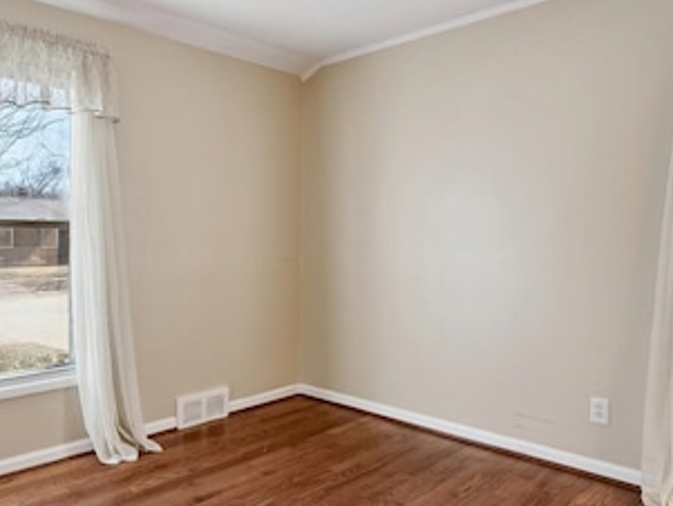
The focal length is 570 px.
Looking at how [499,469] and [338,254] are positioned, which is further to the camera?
[338,254]

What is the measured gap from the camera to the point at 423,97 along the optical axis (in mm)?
3751

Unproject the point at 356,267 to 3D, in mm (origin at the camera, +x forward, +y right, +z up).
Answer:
(4144, 100, -94)

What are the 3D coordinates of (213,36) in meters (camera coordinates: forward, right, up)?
(3.60, -0.83, 1.42)

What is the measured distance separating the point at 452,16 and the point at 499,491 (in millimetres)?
2627

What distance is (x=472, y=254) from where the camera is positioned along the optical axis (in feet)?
11.8

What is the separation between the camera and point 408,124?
12.6 feet

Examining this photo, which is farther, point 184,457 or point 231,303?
point 231,303

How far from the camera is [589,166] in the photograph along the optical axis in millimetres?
3184

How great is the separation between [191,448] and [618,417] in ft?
7.37

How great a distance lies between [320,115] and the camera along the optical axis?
4.31 metres

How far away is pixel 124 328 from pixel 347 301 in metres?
1.69

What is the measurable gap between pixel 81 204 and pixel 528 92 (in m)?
2.54

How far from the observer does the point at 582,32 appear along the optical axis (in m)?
3.17

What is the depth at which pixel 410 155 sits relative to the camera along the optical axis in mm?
3831

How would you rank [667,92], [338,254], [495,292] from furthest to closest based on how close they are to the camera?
[338,254] > [495,292] > [667,92]

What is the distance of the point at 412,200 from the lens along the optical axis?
12.6ft

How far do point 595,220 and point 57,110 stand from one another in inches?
114

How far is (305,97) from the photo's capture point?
4.38 m

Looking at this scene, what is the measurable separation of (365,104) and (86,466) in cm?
289

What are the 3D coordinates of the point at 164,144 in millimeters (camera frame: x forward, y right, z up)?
(3421, -1099, 684)

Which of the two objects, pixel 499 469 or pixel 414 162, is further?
pixel 414 162

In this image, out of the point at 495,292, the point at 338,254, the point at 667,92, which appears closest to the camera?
the point at 667,92
